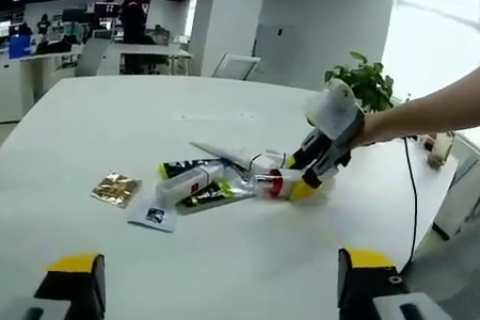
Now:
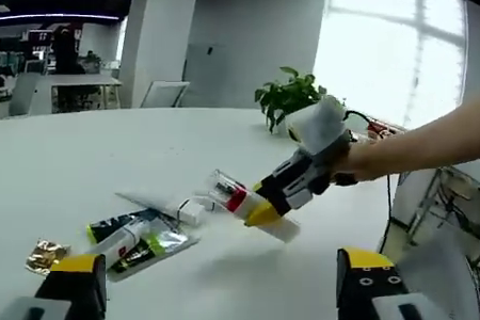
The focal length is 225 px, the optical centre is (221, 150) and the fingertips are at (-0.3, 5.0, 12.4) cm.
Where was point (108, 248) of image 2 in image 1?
[181, 182]
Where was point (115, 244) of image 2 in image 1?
[189, 180]
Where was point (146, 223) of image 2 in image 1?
[220, 167]
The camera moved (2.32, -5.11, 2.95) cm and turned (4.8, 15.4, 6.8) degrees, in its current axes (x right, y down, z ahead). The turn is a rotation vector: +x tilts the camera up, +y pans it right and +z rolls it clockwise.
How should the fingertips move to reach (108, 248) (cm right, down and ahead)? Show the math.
Same point in image 1: (181, 182)
Lens distortion: too large to triangulate
Estimated depth ≈ 25.8 cm
Right of the camera ≈ -15.4 cm
Down from the camera ≈ 13.3 cm
Offset = (right, down, depth) - fingertips = (-15.4, 13.3, 25.8) - (-0.3, 5.0, 12.4) = (-15.1, 8.3, 13.4) cm
Would the fingertips close on that exact spot? no
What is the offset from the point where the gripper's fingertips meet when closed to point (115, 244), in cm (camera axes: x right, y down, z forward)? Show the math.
Same point in image 1: (189, 180)
Lens distortion: too large to triangulate
Estimated depth ≈ 26.8 cm
Right of the camera ≈ -14.6 cm
Down from the camera ≈ 13.1 cm
Offset = (right, down, depth) - fingertips = (-14.6, 13.1, 26.8) - (-0.3, 5.0, 12.4) = (-14.3, 8.1, 14.4) cm
Would the fingertips close on that exact spot? no
